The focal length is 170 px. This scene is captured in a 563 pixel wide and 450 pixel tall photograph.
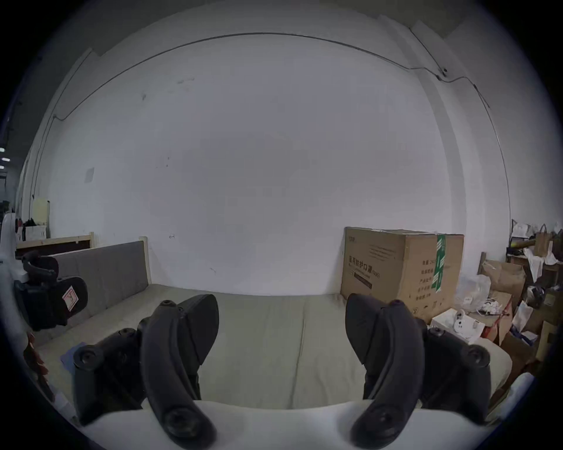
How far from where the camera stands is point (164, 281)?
1.056 meters

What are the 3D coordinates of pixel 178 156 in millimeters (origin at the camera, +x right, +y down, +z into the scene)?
(-780, -526, 1035)

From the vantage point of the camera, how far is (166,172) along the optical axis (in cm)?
103.3

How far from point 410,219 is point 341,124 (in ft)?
3.148

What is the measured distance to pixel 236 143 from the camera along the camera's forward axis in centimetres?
106.1

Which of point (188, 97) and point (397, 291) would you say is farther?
point (188, 97)

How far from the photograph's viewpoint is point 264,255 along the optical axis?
1097 mm

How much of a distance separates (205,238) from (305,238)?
26.84 inches

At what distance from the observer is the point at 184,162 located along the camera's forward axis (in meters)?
1.041

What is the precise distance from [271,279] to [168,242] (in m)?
0.812

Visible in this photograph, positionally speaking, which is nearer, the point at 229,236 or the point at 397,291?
the point at 397,291

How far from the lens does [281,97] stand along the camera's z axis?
1063mm

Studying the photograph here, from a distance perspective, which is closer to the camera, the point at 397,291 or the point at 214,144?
the point at 397,291

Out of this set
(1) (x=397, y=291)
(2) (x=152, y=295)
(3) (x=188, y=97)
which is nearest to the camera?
(1) (x=397, y=291)

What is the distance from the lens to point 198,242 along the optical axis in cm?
106.8

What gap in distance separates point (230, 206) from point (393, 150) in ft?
4.507

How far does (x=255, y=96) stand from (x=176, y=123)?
67.9 centimetres

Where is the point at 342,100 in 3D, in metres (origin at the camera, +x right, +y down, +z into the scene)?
(0.514, -1.054, 1.080)

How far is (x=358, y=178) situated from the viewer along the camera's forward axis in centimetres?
110.7

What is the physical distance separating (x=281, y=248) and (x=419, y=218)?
4.008ft

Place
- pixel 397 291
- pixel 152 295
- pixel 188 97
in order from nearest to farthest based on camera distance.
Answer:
pixel 397 291 → pixel 152 295 → pixel 188 97

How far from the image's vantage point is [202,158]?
1050 mm

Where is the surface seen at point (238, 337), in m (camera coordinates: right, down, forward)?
(-0.189, 0.498, 0.612)
